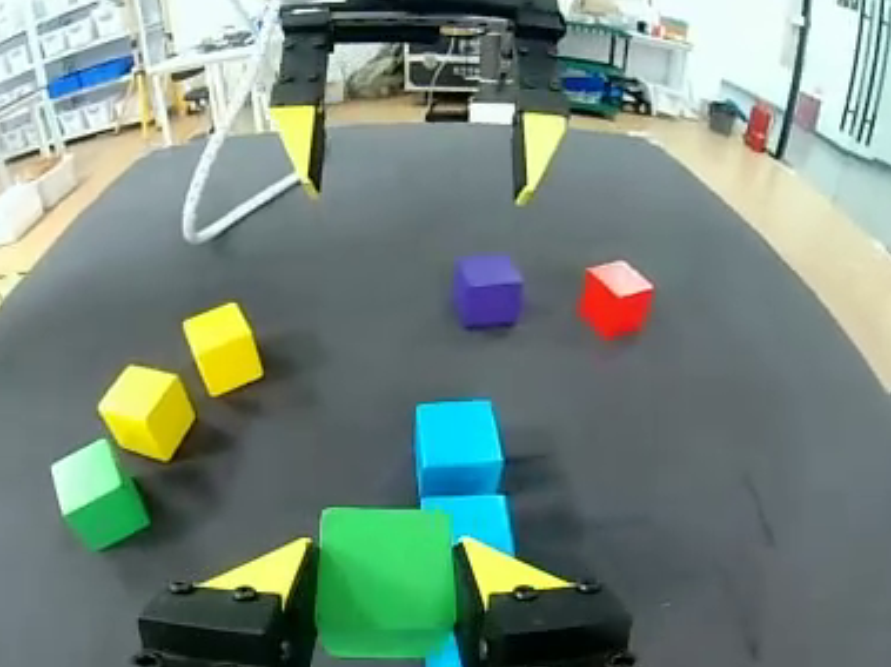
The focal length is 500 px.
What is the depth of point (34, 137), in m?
3.392
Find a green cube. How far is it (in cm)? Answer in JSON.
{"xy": [102, 510], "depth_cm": 16.5}
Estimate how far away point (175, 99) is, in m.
3.229
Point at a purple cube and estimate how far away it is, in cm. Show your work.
Position in the image: (490, 283)
Opposite edges: (487, 257), (487, 325)
Size in the image = 325 − 257 = 68 px
True size ≈ 3.8 cm
Depth = focal length × true size ÷ size in the image = 500 × 3.8 ÷ 68 = 27.9 cm
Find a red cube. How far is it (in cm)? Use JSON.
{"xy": [614, 290], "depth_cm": 25.3}
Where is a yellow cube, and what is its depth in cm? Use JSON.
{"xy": [144, 407], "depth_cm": 19.4}
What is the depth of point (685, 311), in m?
0.287
